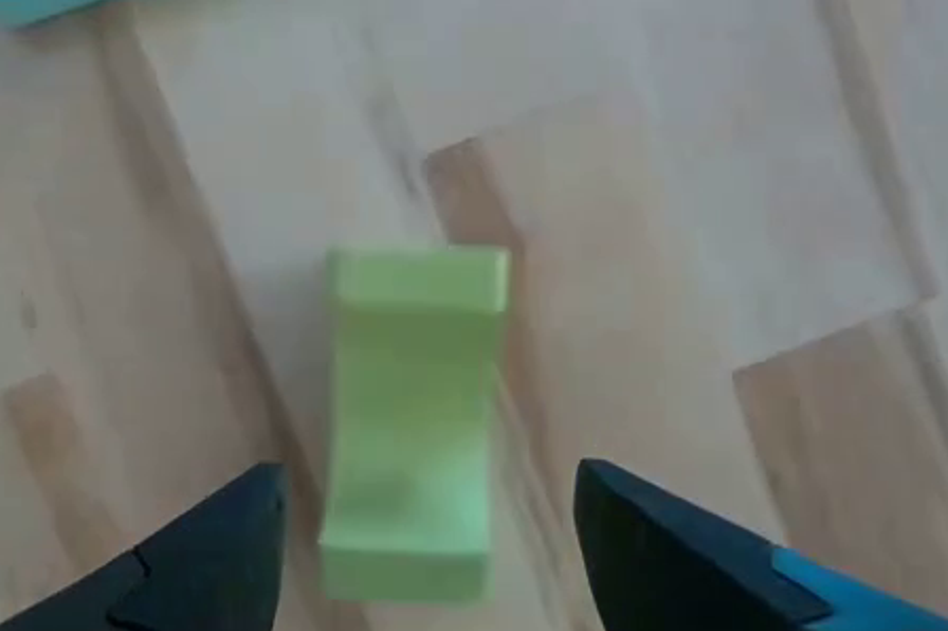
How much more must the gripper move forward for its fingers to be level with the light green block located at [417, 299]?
0.7 inches.
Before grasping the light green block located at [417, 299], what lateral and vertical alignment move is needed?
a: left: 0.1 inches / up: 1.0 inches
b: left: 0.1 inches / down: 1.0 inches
a
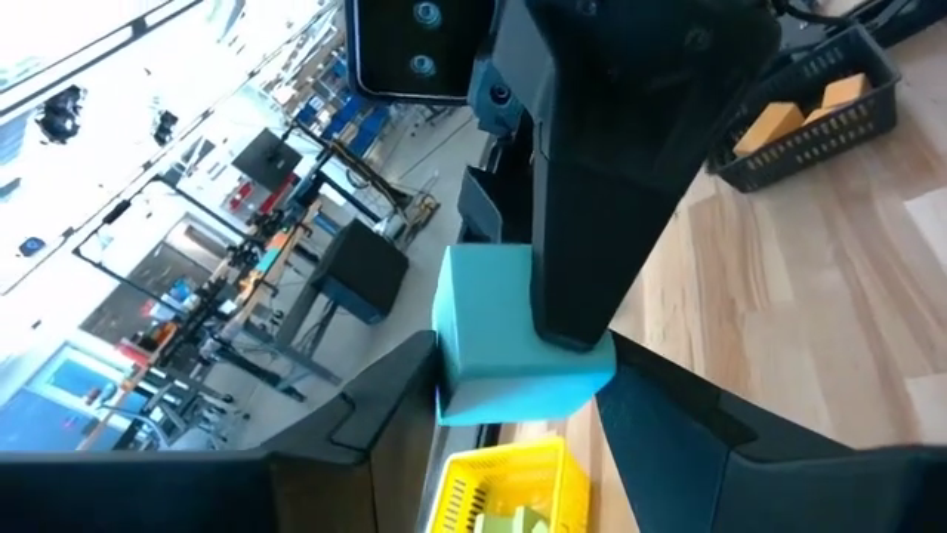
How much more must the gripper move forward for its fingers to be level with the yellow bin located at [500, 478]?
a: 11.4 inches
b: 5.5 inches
a
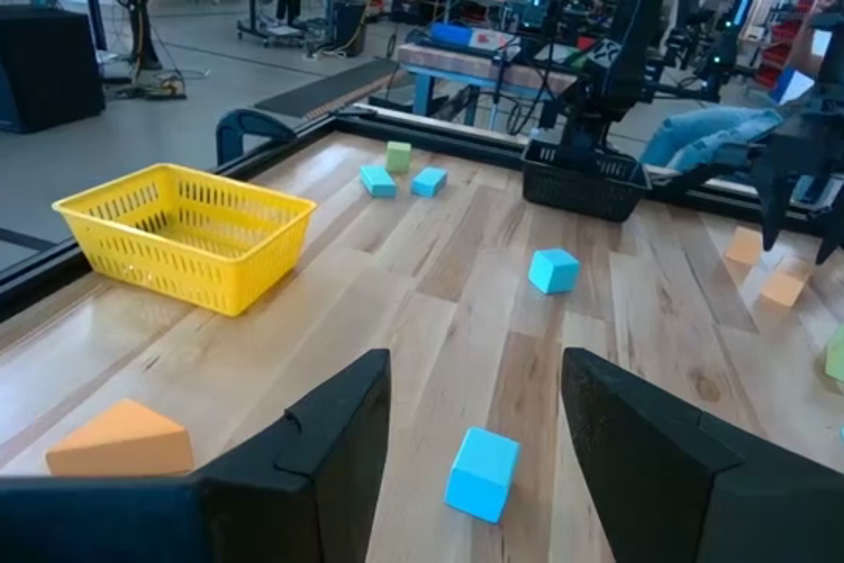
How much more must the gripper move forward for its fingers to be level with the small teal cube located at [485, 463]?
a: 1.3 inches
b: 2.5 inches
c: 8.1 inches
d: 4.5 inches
d
